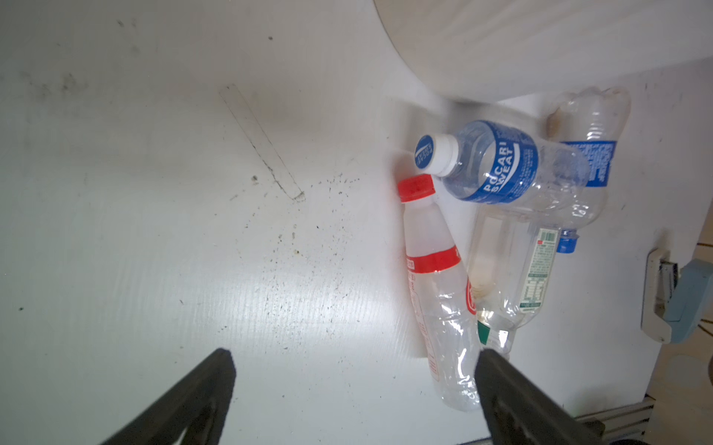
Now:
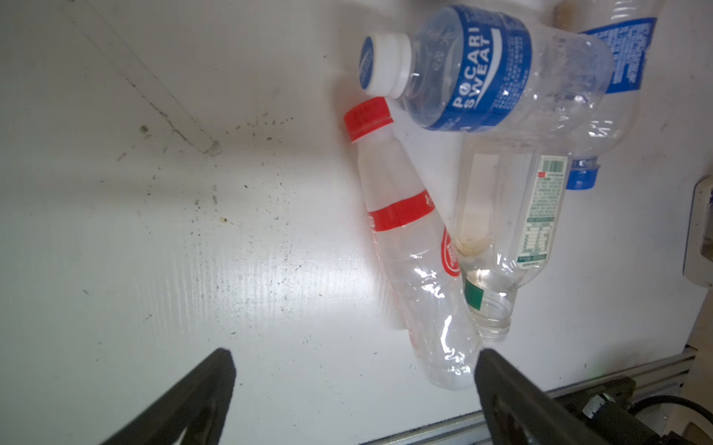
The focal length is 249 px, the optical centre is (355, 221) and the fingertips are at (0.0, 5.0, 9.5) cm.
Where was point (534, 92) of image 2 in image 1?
[538, 184]
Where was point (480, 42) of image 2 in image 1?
[506, 152]
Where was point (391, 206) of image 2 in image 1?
[430, 255]
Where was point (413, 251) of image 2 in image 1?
[445, 292]
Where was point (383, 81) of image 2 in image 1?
[437, 166]
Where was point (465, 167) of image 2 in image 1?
[478, 227]
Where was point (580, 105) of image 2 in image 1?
[567, 194]
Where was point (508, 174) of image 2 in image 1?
[514, 238]
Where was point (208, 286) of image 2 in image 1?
[274, 306]
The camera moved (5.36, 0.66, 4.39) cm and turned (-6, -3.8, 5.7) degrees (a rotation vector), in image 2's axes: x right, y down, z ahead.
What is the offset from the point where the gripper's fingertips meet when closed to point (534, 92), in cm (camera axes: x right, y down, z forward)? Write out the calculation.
Same point in image 1: (538, 184)
Lens distortion: small, but non-square pixels can throw off triangulation
Depth ≈ 14.9 cm
Right of the camera ≈ 10.7 cm
Down from the camera ≈ -7.3 cm
From the fingertips = (right, down, depth) − fingertips = (10.7, -7.3, 14.9) − (0.0, 5.0, 9.5) = (10.7, -12.3, 5.4) cm
If I closed now, would that point be between the fingertips? no
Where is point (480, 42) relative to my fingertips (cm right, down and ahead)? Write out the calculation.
Same point in image 1: (506, 152)
Lens distortion: small, but non-square pixels can throw off triangulation
Depth ≈ 12.5 cm
Right of the camera ≈ 6.3 cm
Down from the camera ≈ -8.4 cm
From the fingertips = (right, down, depth) − fingertips = (6.3, -8.4, 12.5) − (0.0, 5.0, 9.5) = (6.3, -13.4, 3.0) cm
If I closed now, would that point be between the fingertips? no
